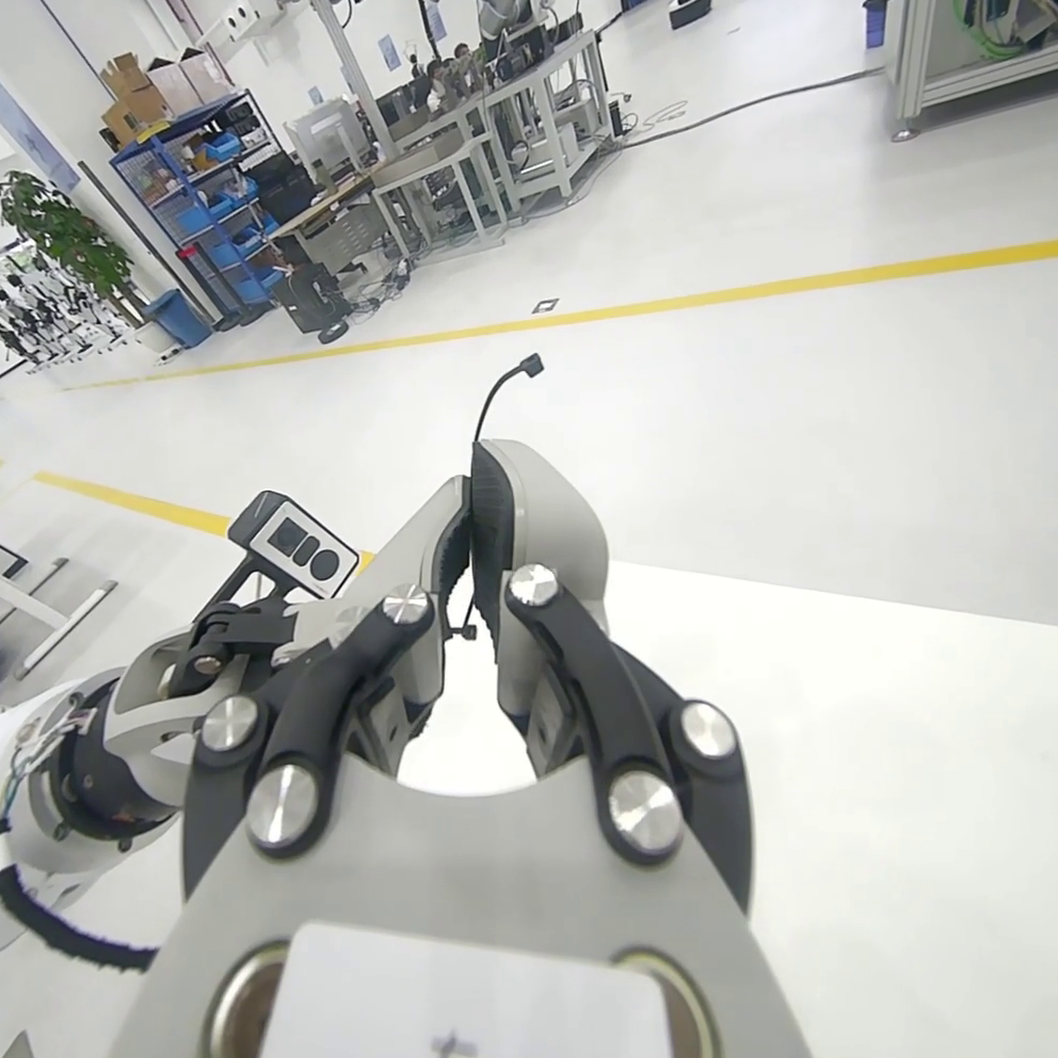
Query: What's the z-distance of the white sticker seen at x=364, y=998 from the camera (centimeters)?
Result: 4.3 centimeters
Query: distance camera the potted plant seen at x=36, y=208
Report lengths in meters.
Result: 4.116 meters
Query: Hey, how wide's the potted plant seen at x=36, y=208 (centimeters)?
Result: 51.9 centimeters
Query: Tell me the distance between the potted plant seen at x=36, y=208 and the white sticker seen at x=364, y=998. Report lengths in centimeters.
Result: 599.5 centimeters
